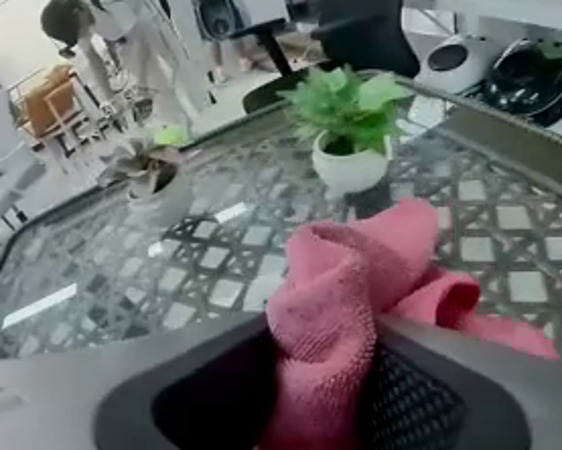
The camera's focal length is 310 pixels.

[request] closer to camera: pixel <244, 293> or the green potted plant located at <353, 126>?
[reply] The green potted plant located at <353, 126>
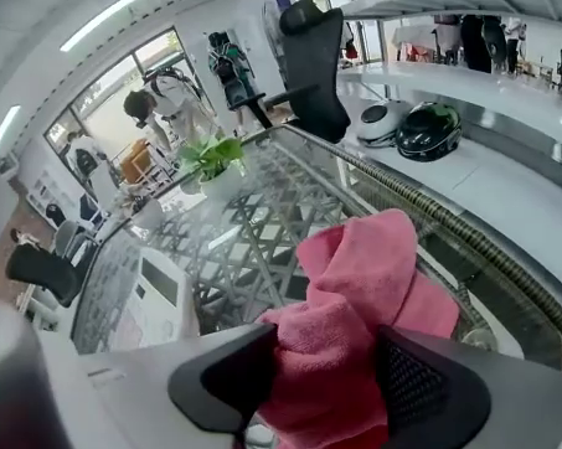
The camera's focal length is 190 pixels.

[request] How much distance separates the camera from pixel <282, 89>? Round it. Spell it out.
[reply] Three hundred fifty-one centimetres
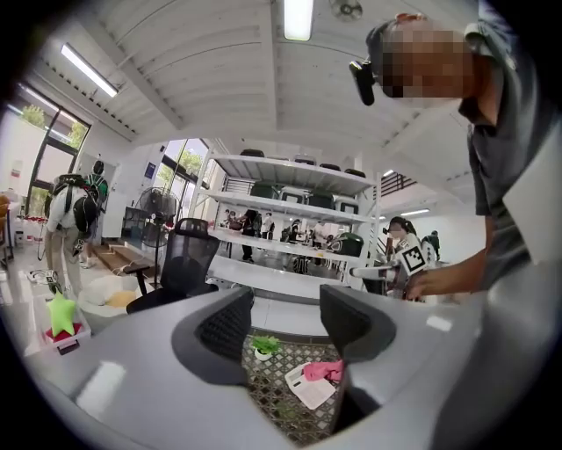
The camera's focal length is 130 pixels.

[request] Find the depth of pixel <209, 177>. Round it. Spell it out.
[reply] Six hundred seventy-eight centimetres
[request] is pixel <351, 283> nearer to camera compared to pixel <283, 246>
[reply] No
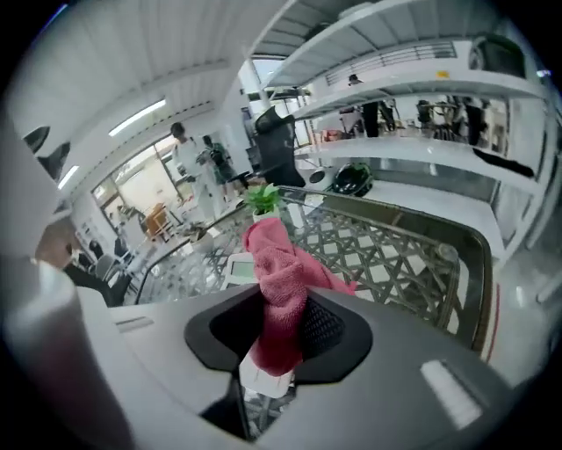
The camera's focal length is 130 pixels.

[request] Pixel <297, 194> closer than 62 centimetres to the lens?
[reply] Yes
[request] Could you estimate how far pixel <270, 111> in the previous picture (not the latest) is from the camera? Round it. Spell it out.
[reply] One hundred forty-eight centimetres
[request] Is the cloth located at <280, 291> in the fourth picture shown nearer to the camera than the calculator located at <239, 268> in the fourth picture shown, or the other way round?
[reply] The cloth
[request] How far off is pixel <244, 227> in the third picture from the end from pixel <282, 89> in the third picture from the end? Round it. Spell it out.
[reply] Four hundred thirty-three centimetres
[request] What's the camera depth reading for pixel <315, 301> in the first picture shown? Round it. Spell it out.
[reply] Nine centimetres
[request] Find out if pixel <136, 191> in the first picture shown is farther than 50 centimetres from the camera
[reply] No
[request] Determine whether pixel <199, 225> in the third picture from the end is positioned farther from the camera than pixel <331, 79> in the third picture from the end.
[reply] No
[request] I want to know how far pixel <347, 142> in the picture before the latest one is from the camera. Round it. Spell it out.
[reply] One hundred eighty-three centimetres
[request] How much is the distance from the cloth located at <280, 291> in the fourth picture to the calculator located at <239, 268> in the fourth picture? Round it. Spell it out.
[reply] Eleven centimetres
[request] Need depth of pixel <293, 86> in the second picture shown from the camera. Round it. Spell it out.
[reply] One hundred three centimetres
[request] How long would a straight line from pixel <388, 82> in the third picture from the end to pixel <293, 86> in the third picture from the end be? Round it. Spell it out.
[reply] Fifty-eight centimetres
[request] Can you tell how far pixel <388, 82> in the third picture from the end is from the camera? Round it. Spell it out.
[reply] Sixty-seven centimetres
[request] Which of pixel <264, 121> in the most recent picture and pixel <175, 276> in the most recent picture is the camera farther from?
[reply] Pixel <264, 121> in the most recent picture
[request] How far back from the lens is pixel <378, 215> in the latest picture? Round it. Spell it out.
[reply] Twenty-two centimetres
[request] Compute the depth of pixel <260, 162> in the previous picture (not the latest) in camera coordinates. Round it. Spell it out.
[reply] One hundred twenty-eight centimetres
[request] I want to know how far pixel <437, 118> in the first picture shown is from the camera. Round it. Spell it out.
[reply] Thirty centimetres
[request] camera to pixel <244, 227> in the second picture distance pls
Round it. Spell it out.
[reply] Twenty-four centimetres
